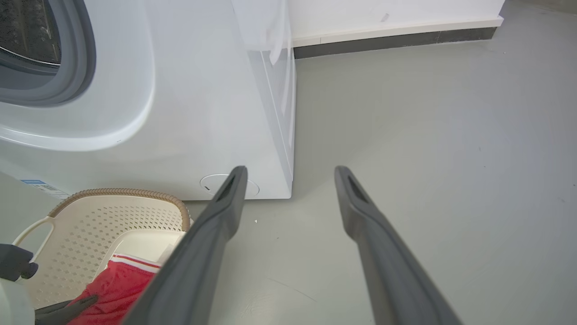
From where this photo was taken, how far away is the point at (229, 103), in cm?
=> About 26.1 cm
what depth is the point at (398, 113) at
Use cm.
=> About 60.0 cm
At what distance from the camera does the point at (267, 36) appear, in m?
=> About 0.318 m
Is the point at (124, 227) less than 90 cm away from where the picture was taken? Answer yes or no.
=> Yes
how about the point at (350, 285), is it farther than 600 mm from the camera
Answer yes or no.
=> No
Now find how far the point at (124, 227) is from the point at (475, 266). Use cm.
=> About 70.7 cm
